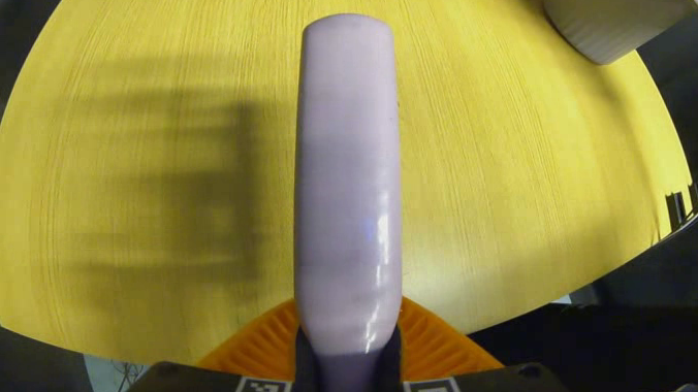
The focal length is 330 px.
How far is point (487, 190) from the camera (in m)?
0.291
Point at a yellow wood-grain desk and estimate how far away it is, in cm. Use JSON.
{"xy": [169, 80], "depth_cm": 25.7}
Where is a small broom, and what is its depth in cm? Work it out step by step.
Pixel: (347, 173)
Endpoints: (294, 264), (401, 264)
Apparent size = 401 - 294 = 107 px
True size ≈ 3.7 cm
Distance = focal length × true size / apparent size = 330 × 3.7 / 107 = 11.4 cm
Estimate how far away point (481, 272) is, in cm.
26.0
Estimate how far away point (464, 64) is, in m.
0.341
